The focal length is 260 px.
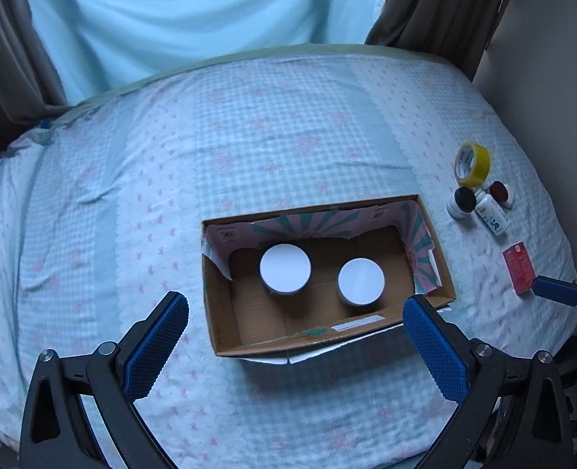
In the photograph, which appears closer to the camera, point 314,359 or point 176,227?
point 314,359

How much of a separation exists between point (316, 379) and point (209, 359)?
0.16m

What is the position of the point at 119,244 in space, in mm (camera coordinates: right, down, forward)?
(-314, 22, 400)

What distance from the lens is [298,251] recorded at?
349mm

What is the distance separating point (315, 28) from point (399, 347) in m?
1.04

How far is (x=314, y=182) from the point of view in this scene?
1.476 feet

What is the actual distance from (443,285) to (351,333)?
14.9cm

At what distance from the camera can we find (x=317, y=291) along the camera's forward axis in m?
0.38

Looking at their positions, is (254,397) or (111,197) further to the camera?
(111,197)

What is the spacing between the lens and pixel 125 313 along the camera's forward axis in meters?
0.36

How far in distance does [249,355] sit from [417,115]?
61.4 centimetres

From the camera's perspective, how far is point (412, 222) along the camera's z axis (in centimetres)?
35.9

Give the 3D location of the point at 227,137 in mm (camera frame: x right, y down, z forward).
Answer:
(-127, -197, 485)

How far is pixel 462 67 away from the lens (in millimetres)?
688

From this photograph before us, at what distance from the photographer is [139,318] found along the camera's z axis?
0.36 metres

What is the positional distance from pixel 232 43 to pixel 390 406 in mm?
1129

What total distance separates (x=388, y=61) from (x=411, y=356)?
76.7cm

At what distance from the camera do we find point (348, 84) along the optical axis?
1.809 ft

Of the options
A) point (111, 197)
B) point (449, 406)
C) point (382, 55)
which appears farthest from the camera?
point (382, 55)

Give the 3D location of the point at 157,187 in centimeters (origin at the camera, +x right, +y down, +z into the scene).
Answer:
(-25.4, -8.8, 44.3)

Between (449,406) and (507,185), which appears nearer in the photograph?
(449,406)

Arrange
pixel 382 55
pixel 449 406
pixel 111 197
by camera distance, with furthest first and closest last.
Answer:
pixel 382 55 > pixel 111 197 > pixel 449 406

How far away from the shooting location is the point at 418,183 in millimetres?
456
